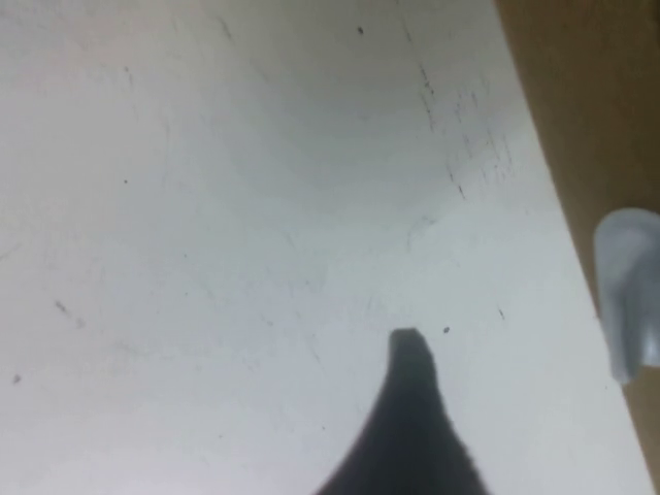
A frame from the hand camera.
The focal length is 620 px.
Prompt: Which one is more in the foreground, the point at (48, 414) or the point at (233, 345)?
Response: The point at (48, 414)

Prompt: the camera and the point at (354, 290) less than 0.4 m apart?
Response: Yes

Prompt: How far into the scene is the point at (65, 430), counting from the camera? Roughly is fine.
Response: Roughly 0.20 m

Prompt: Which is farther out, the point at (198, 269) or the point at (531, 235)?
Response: The point at (531, 235)

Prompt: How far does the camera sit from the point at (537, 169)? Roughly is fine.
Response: Roughly 0.36 m

